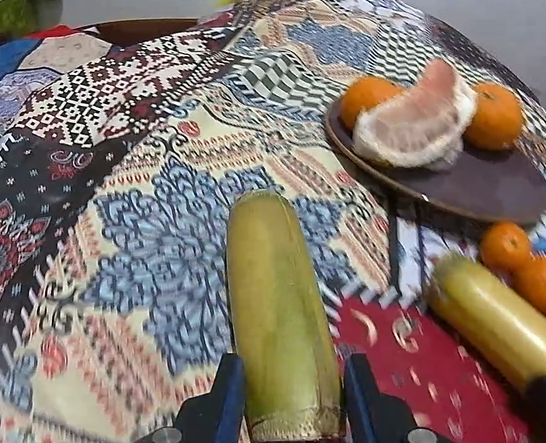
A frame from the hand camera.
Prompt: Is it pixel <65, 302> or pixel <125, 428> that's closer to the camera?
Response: Pixel <125, 428> is the nearer one.

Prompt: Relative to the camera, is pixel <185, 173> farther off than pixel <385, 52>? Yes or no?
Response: no

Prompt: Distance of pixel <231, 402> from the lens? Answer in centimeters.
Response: 9.2 cm.

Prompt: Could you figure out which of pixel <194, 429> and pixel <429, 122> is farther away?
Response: I think pixel <429, 122>.

